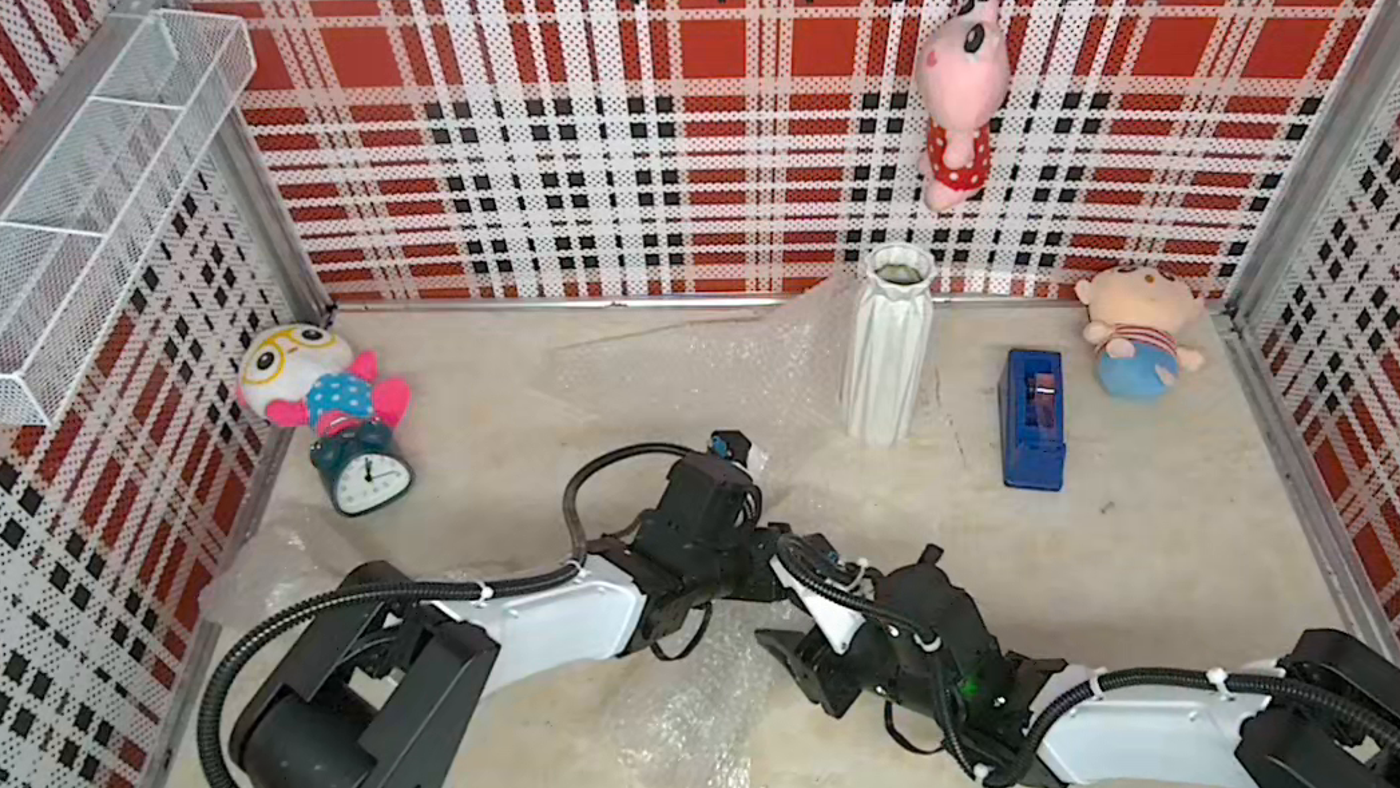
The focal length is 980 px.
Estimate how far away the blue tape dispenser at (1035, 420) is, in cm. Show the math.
Edge pixels: (1035, 352), (1035, 488)
Real span: about 15.4 cm
Span in pixels = 488 - 352 = 136 px
Distance = focal length * real span / span in pixels = 980 * 15.4 / 136 = 111.0 cm
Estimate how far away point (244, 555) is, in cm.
95.0
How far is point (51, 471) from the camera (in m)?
0.806
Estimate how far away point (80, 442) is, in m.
0.843
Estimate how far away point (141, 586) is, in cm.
92.6
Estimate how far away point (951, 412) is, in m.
1.132
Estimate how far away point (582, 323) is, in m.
1.251
